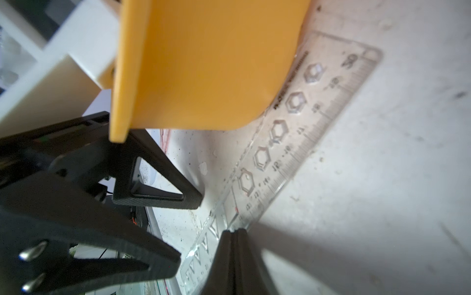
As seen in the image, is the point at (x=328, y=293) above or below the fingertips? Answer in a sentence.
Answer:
The point at (x=328, y=293) appears below the fingertips in the image.
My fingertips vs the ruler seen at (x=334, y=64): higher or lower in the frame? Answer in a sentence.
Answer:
In the frame, the fingertips appear lower than the ruler seen at (x=334, y=64).
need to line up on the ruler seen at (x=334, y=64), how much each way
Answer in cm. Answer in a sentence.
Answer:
The lateral and vertical move bringing the gripper in line with the ruler is 3.8 cm to the right and 8.5 cm up.
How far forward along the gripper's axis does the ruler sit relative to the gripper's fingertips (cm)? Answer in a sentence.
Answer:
The gripper's remaining advance to be level with the ruler is 0.6 cm.
